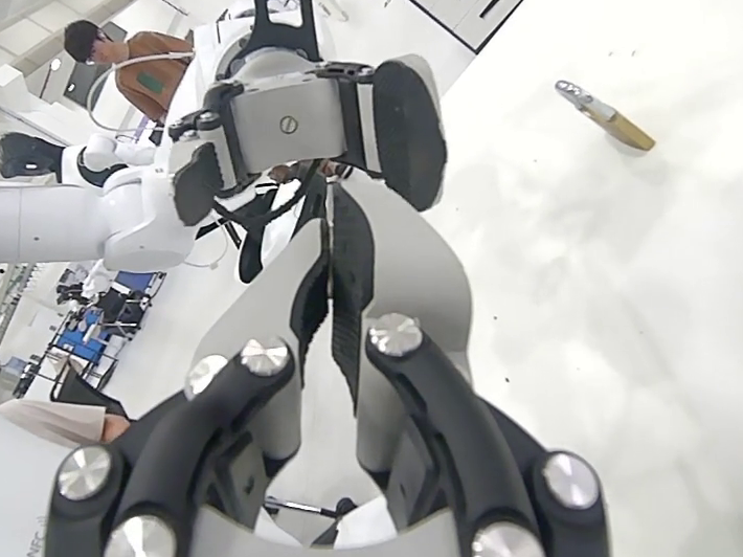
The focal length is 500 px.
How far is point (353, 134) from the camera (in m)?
0.230
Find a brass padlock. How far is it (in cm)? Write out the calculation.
Location: (608, 116)
Endpoints: (558, 79), (649, 150)
Size in the image = √((649 − 558)² + (150 − 79)²) = 115 px
True size ≈ 6.9 cm
Distance from the camera = focal length × true size / size in the image = 500 × 6.9 / 115 = 30.0 cm
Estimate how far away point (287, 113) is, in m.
0.233
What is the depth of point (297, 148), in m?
0.240
